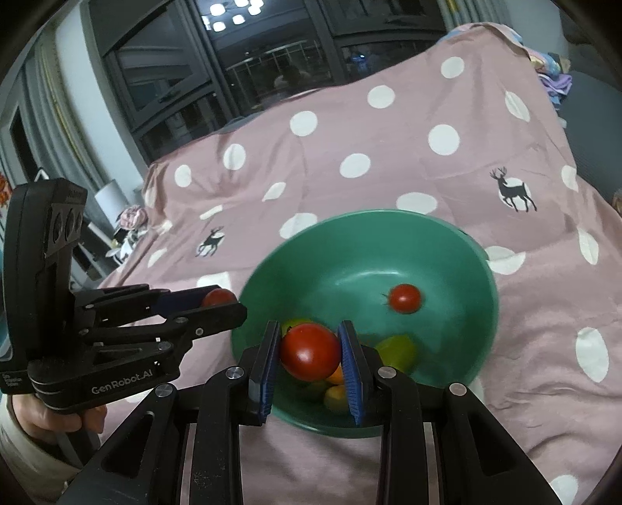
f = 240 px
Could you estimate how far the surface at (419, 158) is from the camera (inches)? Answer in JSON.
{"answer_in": 16.3}
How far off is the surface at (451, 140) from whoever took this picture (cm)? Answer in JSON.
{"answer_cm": 37.0}
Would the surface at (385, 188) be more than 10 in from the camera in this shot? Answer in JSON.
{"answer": true}
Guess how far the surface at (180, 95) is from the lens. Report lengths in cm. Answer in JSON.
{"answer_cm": 90.9}
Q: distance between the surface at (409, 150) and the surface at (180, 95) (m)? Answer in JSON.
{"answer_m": 1.224}
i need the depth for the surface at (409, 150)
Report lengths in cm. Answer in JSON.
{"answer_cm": 42.4}
